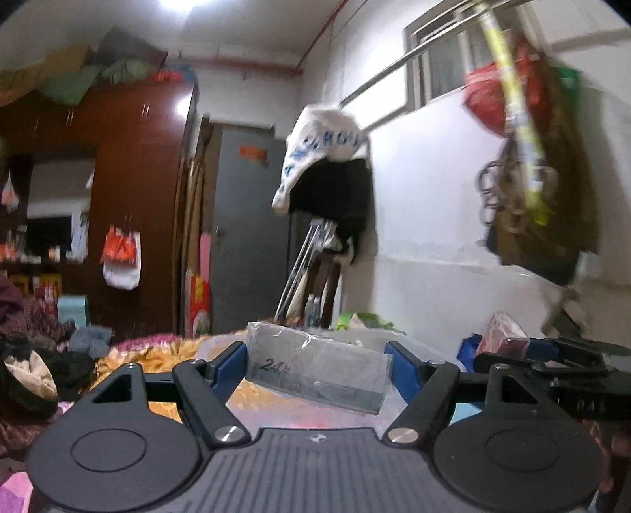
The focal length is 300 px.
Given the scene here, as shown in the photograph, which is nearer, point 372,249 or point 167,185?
point 372,249

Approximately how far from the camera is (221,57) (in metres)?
2.32

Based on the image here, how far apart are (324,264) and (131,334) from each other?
170.2 centimetres

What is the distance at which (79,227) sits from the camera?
6.806ft

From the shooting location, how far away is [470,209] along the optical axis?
33.81 inches

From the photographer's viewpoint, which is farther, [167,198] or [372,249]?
[167,198]

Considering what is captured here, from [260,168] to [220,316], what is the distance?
1444 mm

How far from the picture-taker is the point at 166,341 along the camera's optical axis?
3.917ft

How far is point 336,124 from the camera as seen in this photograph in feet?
4.50

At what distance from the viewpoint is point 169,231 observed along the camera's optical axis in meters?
2.12

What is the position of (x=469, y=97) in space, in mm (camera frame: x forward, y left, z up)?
(598, -415, 492)

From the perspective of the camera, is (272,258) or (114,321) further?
(272,258)

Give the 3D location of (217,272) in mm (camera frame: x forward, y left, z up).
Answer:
(2609, 901, 70)

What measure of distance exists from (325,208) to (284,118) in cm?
200.5

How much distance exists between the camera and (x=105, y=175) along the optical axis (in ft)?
6.02

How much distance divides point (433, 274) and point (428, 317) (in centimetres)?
16.3

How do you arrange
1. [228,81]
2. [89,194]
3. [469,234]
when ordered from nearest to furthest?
[469,234]
[89,194]
[228,81]

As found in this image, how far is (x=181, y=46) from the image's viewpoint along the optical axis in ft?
6.92

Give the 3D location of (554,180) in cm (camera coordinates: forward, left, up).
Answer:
(35.7, -41.3, 17.1)

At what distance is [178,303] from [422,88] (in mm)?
2368

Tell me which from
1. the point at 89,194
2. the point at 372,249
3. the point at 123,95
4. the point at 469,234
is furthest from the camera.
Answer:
the point at 89,194

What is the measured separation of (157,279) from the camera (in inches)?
83.80

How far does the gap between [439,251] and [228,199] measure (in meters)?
2.09
